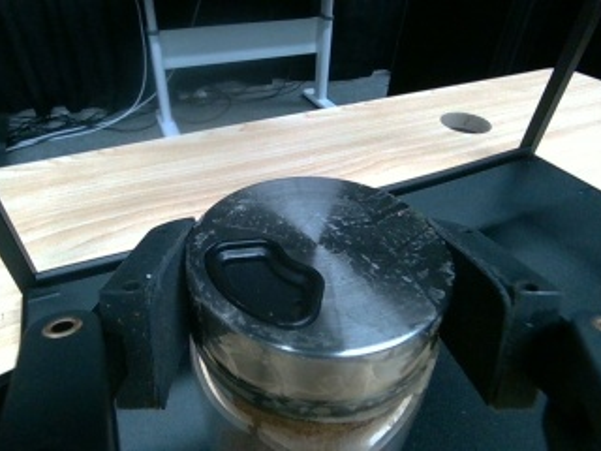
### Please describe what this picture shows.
A jar with a scratched metal lid is positioned between two black gripper fingers above a dark surface, with a light wooden tabletop behind it.

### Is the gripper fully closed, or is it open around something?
Open around a jar

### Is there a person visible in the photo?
No

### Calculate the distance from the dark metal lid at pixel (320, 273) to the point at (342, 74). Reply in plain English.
That's roughly 7.6 feet.

